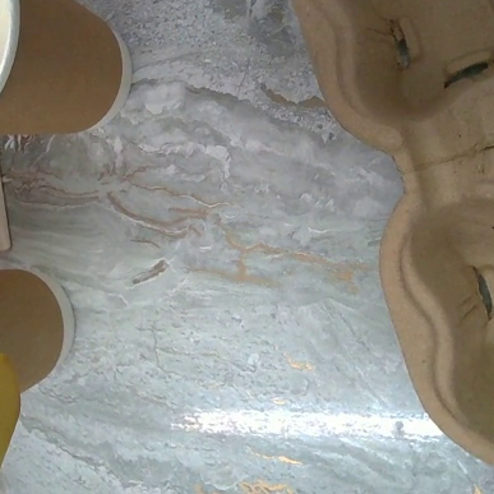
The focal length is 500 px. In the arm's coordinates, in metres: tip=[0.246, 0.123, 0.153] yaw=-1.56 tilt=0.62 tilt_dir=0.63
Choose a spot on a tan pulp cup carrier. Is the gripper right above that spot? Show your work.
Tan pulp cup carrier: pixel (478, 15)
Going straight down, the gripper lands at: (379, 280)
Offset right in the image ≈ 0.044 m
Offset up in the image ≈ 0.109 m
Image right, in the arm's axes = (cos(yaw), sin(yaw)) = (cos(-1.56), sin(-1.56)) = (0.011, -1.000)
Image up, in the arm's axes = (-sin(yaw), cos(yaw)) = (1.000, 0.011)
Move = offset right × image right + offset up × image up = 0.044 × (0.011, -1.000) + 0.109 × (1.000, 0.011) = (0.109, -0.043) m
Target = tip + move = (0.246, 0.123) + (0.109, -0.043) = (0.355, 0.080) m
Length of the move = √(0.109² + (-0.043)²) = 0.117 m
Lined up (within 0.02 m)? 0.117 ≥ 0.02, so no
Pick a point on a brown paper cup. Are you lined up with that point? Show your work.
Brown paper cup: pixel (15, 314)
Going straight down, the gripper lands at: (379, 280)
Offset right in the image ≈ -0.167 m
Offset up in the image ≈ -0.016 m
Image right, in the arm's axes = (cos(yaw), sin(yaw)) = (cos(-1.56), sin(-1.56)) = (0.011, -1.000)
Image up, in the arm's axes = (-sin(yaw), cos(yaw)) = (1.000, 0.011)
Move = offset right × image right + offset up × image up = -0.167 × (0.011, -1.000) + (-0.016) × (1.000, 0.011) = (-0.018, 0.167) m
Target = tip + move = (0.246, 0.123) + (-0.018, 0.167) = (0.228, 0.290) m
Length of the move = √((-0.018)² + 0.167²) = 0.168 m
Lined up (within 0.02 m)? 0.168 ≥ 0.02, so no
